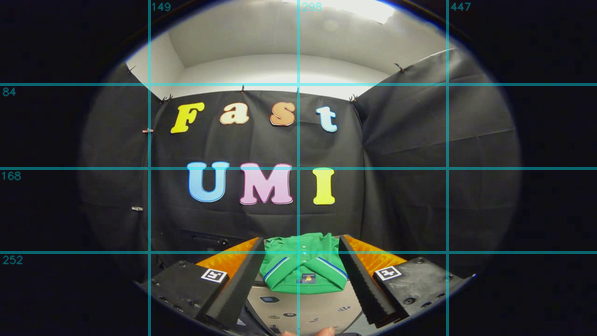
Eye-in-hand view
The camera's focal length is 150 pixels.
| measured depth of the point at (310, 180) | 108.3 centimetres |
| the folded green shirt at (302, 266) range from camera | 29.5 centimetres |
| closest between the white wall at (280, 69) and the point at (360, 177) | the point at (360, 177) |
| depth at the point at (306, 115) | 117.9 centimetres |
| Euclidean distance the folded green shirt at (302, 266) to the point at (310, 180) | 81.4 centimetres |
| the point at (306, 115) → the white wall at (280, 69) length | 85.1 centimetres |
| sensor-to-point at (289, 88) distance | 123.0 centimetres |
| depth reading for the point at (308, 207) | 103.9 centimetres |
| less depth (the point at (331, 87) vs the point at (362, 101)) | the point at (362, 101) |
